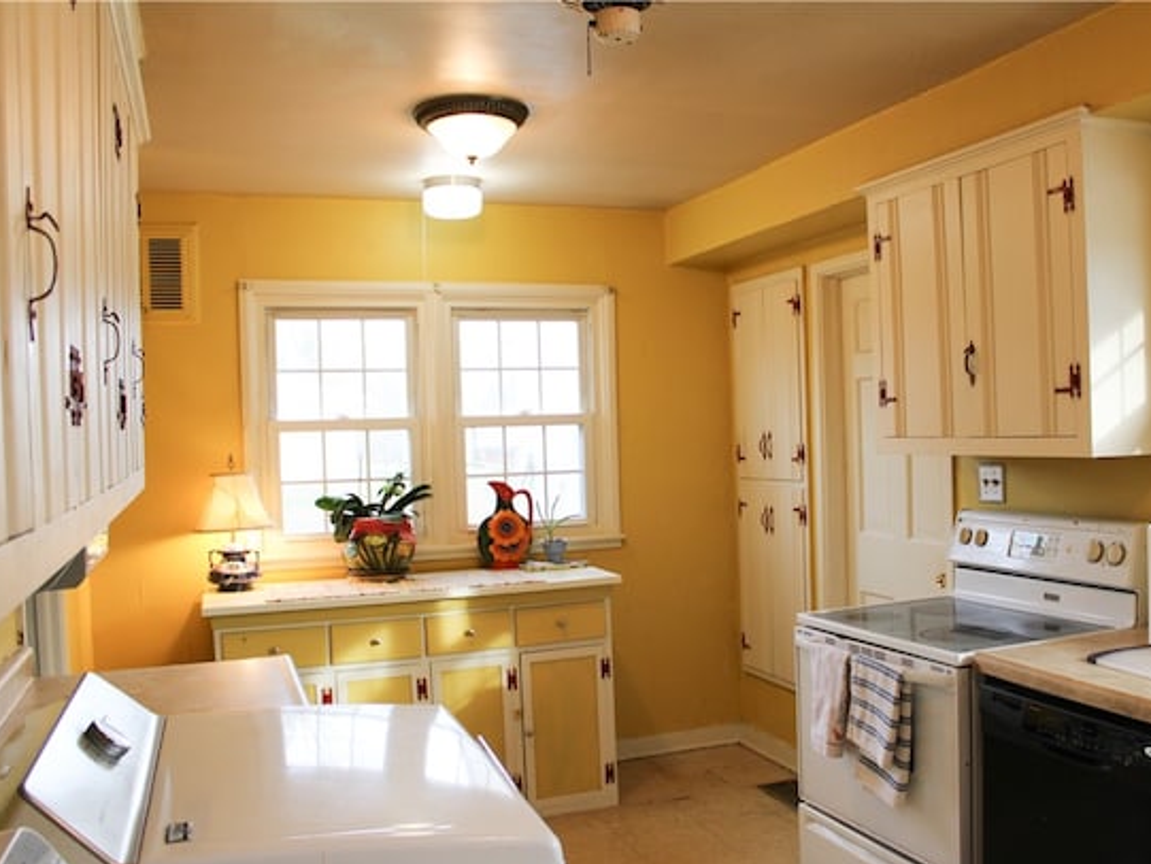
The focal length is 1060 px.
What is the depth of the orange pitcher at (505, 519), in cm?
448.0
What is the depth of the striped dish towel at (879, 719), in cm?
277.7
